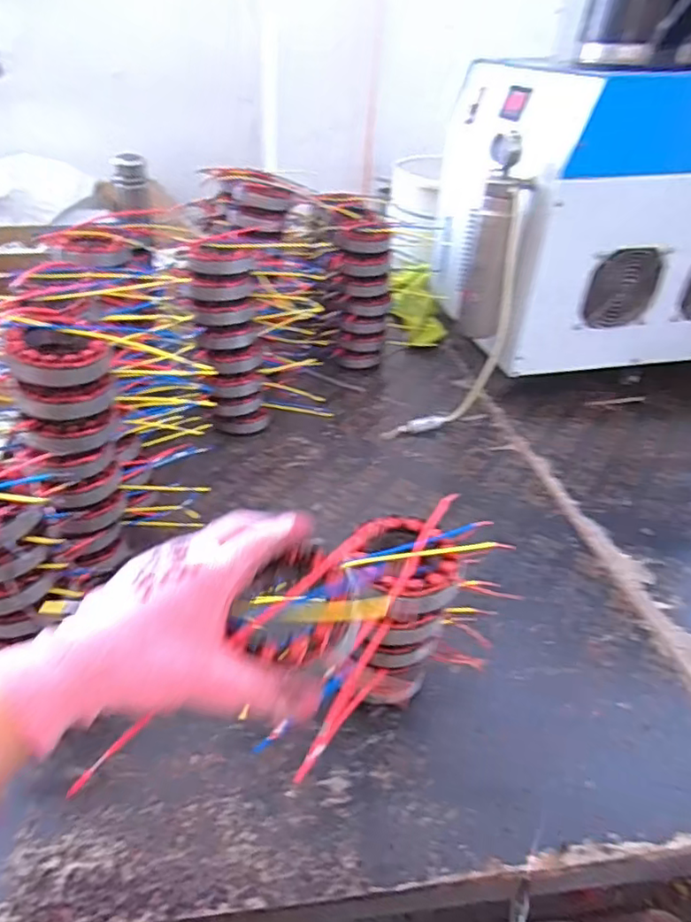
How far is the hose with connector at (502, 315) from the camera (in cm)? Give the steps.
Edge pixels: (523, 185), (389, 440)
Physical size ≈ 40.6 cm
Apparent size = √((523 − 389)² + (440 − 185)²) = 288 px
Focal length ≈ 590 px
Distance from the camera = focal length × physical size / apparent size = 590 × 40.6 / 288 = 83.2 cm
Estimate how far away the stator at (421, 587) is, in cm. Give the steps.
Edge pixels: (375, 535), (446, 607)
Physical size ≈ 7.7 cm
Apparent size = √((446 − 375)² + (607 − 535)²) = 101 px
Distance from the camera = focal length × physical size / apparent size = 590 × 7.7 / 101 = 45.0 cm
